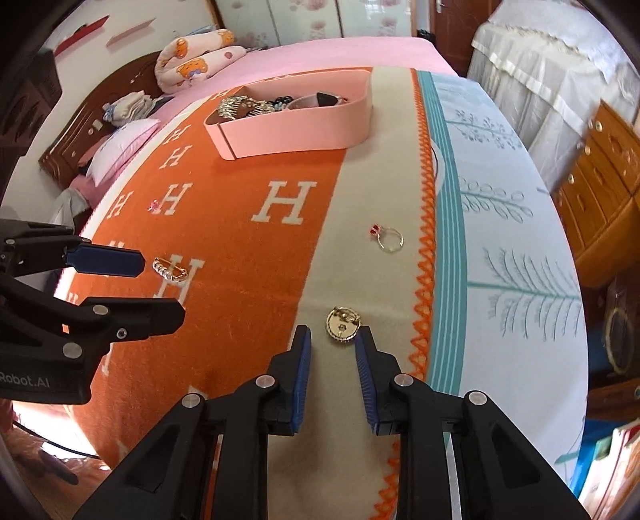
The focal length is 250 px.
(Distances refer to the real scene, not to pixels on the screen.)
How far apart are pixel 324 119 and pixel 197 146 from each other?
213 mm

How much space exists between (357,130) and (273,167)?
0.087 metres

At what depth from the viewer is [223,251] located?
0.571ft

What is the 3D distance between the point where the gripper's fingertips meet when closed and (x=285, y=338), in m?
0.028

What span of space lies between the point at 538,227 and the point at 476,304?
4.05 inches

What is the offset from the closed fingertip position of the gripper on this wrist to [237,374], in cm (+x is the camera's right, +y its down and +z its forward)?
(-5.6, 2.2, 0.0)

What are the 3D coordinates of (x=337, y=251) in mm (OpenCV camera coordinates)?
(4, -15, 158)

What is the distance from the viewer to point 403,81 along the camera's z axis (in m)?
0.293

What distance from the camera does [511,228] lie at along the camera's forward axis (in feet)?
0.490

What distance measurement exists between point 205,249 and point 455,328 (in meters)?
0.187

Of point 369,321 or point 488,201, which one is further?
point 488,201

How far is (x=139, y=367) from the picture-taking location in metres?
0.138

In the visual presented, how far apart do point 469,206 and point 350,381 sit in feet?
0.497

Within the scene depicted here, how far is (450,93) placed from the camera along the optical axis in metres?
0.267

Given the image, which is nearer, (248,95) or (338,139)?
(338,139)

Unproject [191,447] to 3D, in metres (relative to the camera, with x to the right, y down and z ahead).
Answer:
(-0.039, 0.048, 0.047)

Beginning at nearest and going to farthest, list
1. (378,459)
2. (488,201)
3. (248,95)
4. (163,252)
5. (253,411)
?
(253,411) → (378,459) → (488,201) → (163,252) → (248,95)

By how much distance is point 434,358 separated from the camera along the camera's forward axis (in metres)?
0.120

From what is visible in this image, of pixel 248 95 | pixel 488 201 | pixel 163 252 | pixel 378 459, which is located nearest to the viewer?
pixel 378 459

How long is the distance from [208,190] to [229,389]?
0.188 m

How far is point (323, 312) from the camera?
14.1 centimetres

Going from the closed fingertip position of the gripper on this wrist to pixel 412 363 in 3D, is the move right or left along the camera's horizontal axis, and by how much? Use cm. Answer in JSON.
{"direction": "right", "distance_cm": 4.2}

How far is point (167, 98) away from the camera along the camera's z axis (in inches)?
43.36

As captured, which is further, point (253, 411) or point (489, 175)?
point (489, 175)

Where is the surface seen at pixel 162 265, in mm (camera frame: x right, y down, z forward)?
(-147, -8, 178)

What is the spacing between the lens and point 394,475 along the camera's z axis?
92mm

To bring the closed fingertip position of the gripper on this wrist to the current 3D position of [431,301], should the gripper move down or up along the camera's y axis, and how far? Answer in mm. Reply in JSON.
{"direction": "up", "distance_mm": 21}
